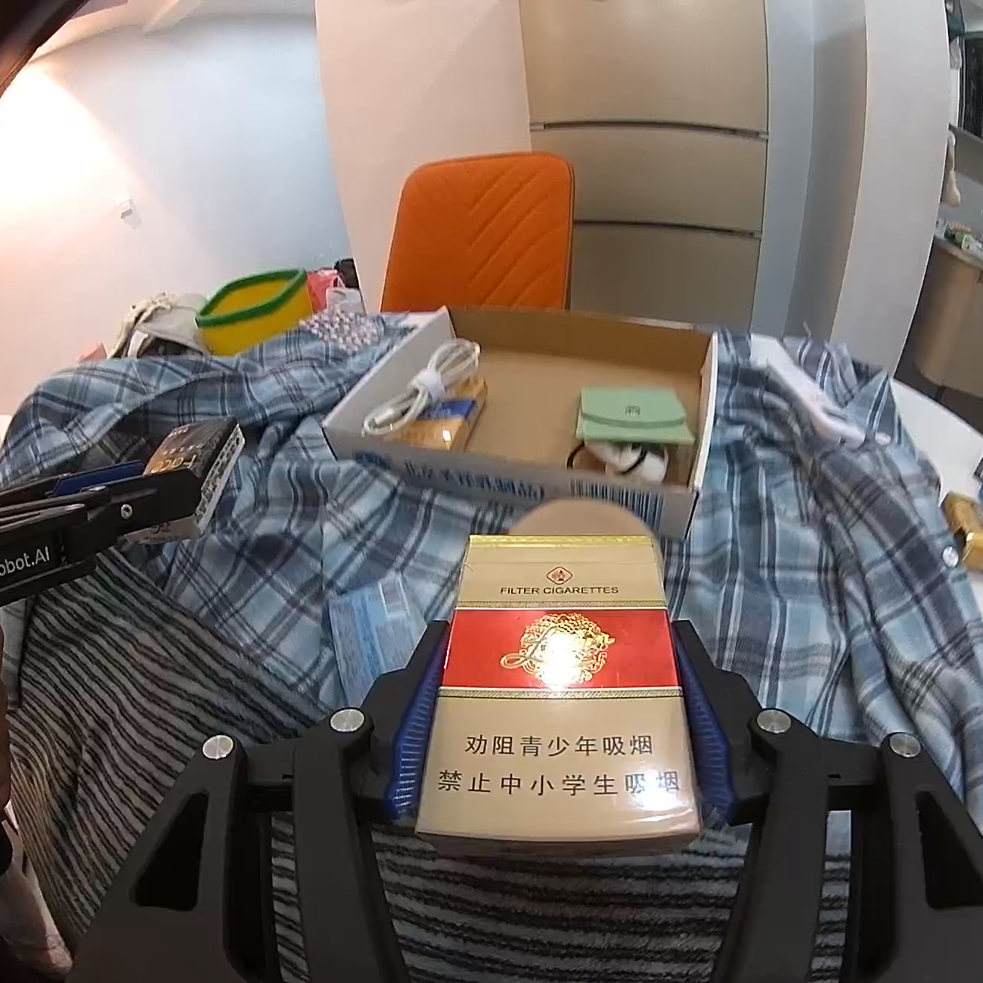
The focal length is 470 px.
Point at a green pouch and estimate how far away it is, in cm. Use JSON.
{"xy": [612, 414], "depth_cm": 28.8}
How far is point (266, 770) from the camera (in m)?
0.060
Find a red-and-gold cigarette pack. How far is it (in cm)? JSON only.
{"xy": [558, 735], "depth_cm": 8.6}
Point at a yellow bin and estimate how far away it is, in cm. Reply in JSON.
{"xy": [247, 312], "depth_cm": 37.7}
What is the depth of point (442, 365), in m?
0.327
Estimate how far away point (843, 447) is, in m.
0.255
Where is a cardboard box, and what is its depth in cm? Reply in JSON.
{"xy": [537, 356], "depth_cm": 38.7}
